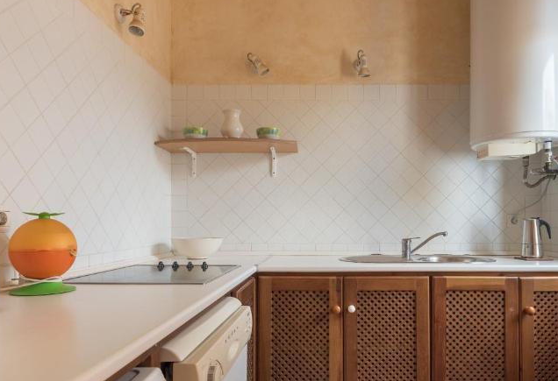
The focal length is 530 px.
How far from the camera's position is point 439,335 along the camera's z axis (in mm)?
2397

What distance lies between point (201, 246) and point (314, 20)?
151 cm

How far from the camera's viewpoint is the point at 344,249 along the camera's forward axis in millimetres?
3057

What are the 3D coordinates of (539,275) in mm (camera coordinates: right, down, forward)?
(1118, 368, 2415)

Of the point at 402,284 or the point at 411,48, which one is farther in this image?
the point at 411,48

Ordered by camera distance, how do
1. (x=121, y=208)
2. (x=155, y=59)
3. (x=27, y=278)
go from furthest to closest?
(x=155, y=59), (x=121, y=208), (x=27, y=278)

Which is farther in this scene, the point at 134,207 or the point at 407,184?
the point at 407,184

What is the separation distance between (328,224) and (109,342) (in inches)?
92.4

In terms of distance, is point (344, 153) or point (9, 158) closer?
point (9, 158)

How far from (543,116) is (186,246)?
1.77 m

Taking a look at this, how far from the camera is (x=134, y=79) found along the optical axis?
2.39 m

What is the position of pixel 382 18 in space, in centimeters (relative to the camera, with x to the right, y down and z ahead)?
(59, -100, 313)

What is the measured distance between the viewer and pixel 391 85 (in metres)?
3.12

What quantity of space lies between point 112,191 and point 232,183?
102 cm

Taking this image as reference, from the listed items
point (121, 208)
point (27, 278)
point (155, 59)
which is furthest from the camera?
point (155, 59)

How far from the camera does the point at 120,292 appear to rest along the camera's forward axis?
134 centimetres

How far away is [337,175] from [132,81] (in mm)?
1288

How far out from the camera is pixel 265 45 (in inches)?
122

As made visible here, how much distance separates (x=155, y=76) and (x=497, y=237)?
2085mm

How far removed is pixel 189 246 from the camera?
2.54 m

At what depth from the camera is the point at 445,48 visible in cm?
314

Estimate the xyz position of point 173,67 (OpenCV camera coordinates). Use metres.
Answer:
(-0.63, -0.73, 3.09)

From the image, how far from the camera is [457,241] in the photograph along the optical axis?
307 centimetres
